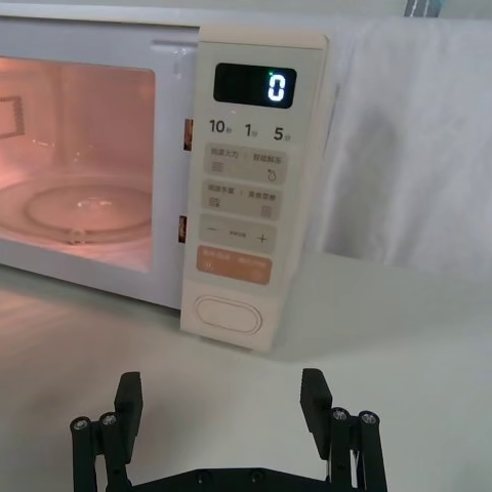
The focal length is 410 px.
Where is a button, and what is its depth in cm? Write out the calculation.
Location: (228, 316)
Endpoints: (195, 305), (262, 324)
Size in pixels = sqrt((262 - 195)^2 + (324 - 305)^2) = 70 px
Physical size: about 5.7 cm
Depth = focal length * physical size / size in pixels = 410 * 5.7 / 70 = 33.4 cm
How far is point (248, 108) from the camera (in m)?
0.26
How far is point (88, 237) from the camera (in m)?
0.43
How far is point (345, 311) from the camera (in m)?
0.43
